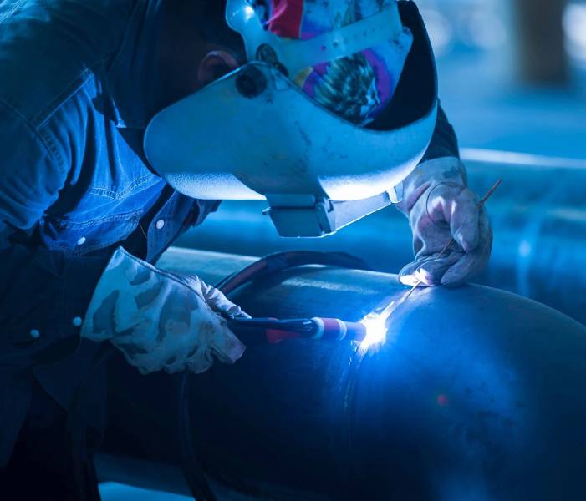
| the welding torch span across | 0.02 m |
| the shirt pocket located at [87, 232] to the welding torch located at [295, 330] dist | 0.30 m |
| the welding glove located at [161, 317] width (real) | 0.11 m |
